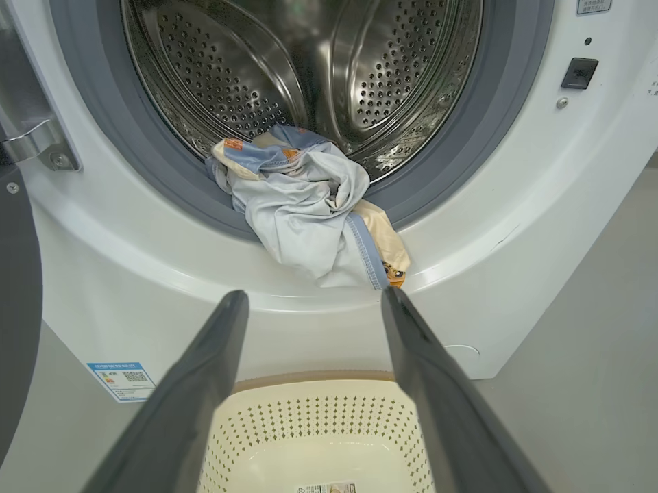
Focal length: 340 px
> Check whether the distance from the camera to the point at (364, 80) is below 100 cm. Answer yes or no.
yes
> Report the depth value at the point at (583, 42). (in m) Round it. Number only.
0.22
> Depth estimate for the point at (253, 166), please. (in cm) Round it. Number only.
27
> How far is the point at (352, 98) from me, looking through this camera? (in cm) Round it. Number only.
56
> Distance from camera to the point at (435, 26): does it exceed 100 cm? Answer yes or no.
no
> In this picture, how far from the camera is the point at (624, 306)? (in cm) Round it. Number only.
65
